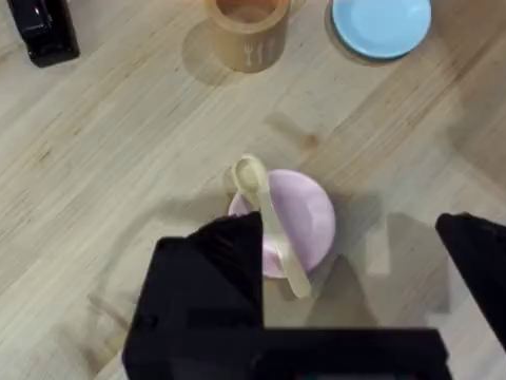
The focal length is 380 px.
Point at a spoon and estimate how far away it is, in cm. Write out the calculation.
Position in the image: (249, 170)
Edges: (241, 158), (309, 295)
Span in pixels = sqrt((309 - 241)^2 + (295 - 158)^2) = 153 px
Actual span: about 11.0 cm
Depth = focal length * actual span / span in pixels = 380 * 11.0 / 153 = 27.3 cm
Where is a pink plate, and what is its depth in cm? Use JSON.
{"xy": [303, 205], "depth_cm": 29.0}
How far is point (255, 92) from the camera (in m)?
0.309
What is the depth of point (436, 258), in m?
0.293
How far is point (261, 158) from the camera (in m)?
0.300
